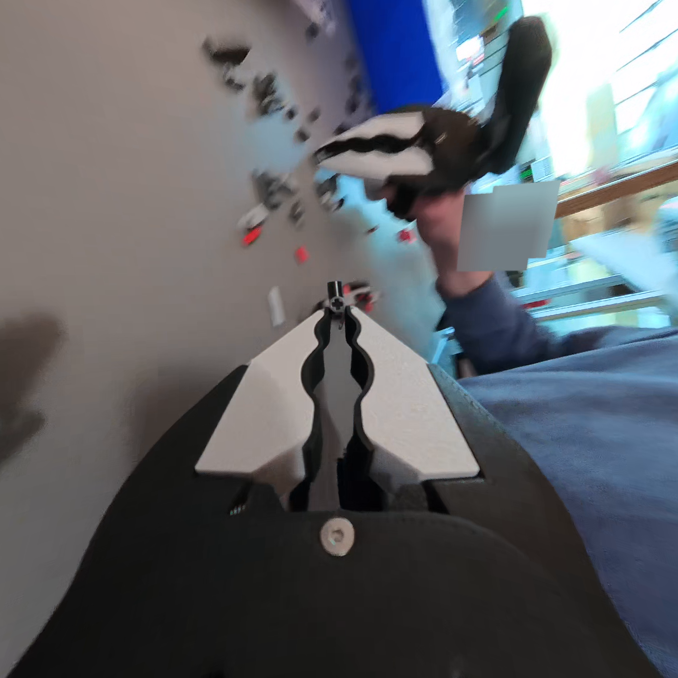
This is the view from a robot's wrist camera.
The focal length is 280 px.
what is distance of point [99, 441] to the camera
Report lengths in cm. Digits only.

10.4

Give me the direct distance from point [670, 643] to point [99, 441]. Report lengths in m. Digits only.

0.261

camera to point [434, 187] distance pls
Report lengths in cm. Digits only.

26.1

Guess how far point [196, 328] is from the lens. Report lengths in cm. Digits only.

14.1

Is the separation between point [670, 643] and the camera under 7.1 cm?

No.

